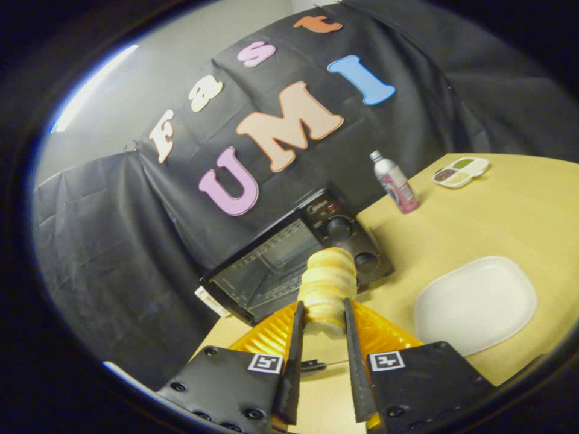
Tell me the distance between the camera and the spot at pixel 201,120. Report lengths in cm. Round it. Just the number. 80
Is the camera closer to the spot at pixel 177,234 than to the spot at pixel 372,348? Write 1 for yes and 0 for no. 0
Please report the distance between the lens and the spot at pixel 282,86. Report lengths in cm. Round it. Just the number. 64
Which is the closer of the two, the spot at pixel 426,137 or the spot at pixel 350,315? spot at pixel 350,315
